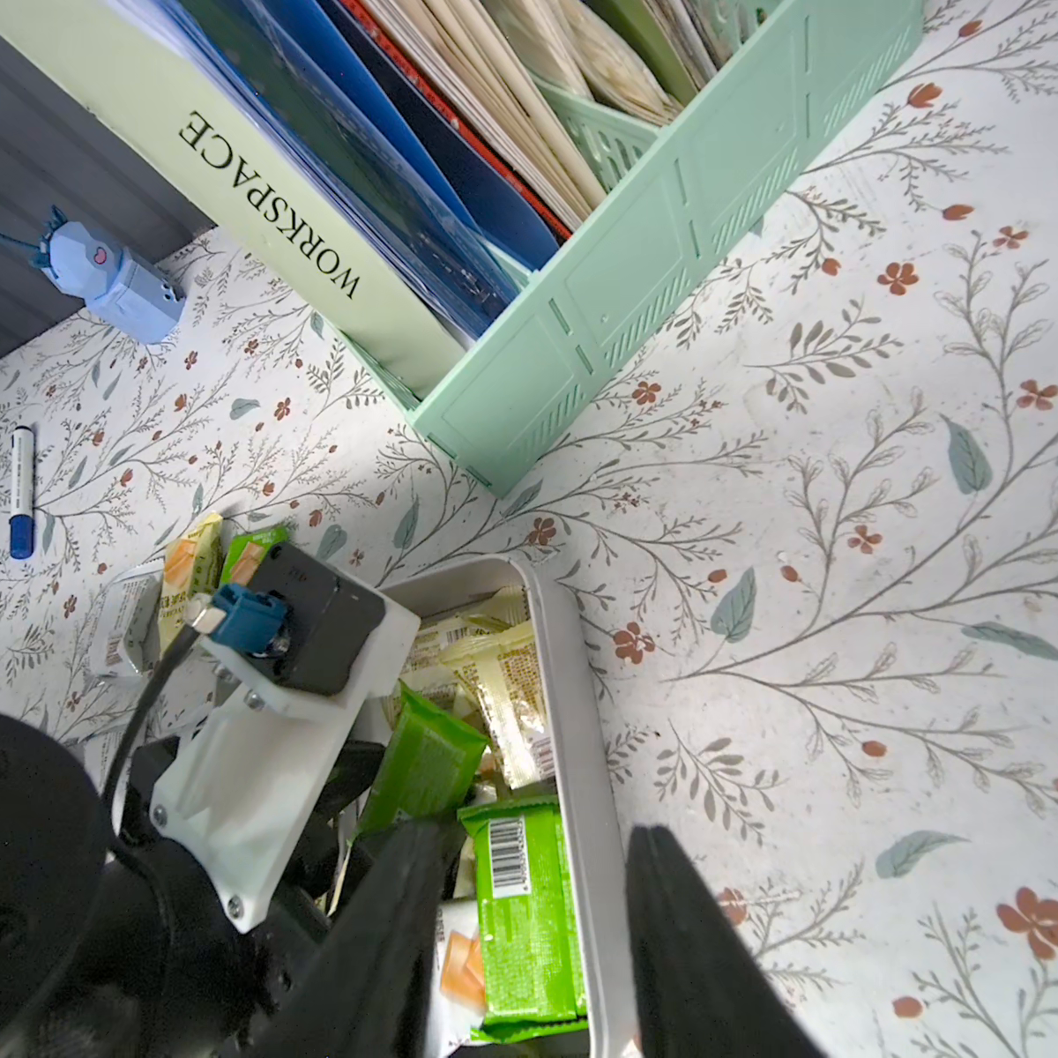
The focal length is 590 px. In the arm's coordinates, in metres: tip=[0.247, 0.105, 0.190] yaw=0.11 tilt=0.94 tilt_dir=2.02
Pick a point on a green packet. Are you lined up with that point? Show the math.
Green packet: pixel (525, 894)
Going straight down, the gripper lands at: (721, 817)
Offset right in the image ≈ -0.066 m
Offset up in the image ≈ -0.025 m
Image right, in the arm's axes = (cos(yaw), sin(yaw)) = (cos(0.11), sin(0.11)) = (0.994, 0.110)
Image up, in the arm's axes = (-sin(yaw), cos(yaw)) = (-0.110, 0.994)
Move = offset right × image right + offset up × image up = -0.066 × (0.994, 0.110) + (-0.025) × (-0.110, 0.994) = (-0.063, -0.032) m
New position = tip + move = (0.247, 0.105) + (-0.063, -0.032) = (0.184, 0.073) m
Distance to move = √((-0.063)² + (-0.032)²) = 0.071 m
Lined up (within 0.02 m)? 0.071 ≥ 0.02, so no
